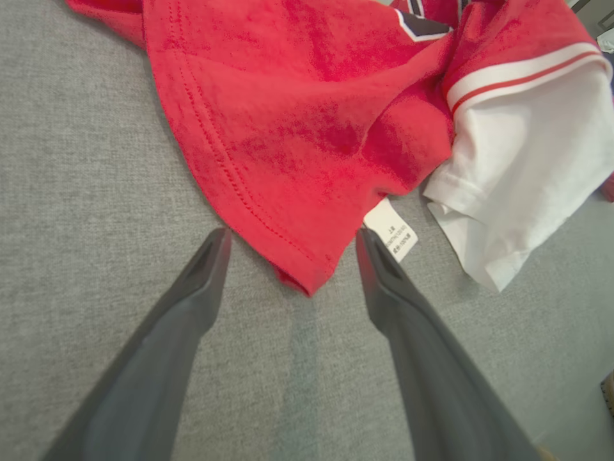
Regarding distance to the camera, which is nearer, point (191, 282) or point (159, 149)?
point (191, 282)

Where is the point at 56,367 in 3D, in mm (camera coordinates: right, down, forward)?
(-77, 43, 89)

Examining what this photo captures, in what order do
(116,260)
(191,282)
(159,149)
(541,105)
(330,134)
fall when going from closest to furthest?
(191,282) → (116,260) → (159,149) → (330,134) → (541,105)

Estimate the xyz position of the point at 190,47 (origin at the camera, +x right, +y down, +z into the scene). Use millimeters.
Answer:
(-54, -86, 137)

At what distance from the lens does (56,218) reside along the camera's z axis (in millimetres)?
102

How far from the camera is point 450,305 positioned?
181mm

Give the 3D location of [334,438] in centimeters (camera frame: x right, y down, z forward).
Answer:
(1.1, 8.4, 12.7)

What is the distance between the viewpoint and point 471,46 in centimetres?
17.6

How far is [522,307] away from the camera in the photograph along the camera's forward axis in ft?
0.713

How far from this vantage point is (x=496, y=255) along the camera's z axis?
0.559 ft

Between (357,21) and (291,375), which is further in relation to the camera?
(357,21)

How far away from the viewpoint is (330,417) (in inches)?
5.05

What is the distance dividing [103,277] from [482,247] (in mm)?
188

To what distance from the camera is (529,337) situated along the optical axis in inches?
8.38

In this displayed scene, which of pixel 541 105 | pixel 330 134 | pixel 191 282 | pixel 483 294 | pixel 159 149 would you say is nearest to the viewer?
pixel 191 282

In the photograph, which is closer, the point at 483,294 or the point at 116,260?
the point at 116,260

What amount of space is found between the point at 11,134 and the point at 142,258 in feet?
0.223

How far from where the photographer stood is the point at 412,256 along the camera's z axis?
0.178 metres

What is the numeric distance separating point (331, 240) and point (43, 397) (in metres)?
0.117

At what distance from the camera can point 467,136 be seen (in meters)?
0.176

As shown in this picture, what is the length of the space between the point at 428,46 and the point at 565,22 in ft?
0.249

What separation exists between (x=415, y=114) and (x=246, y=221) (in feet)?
0.355

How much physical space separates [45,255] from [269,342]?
0.086m
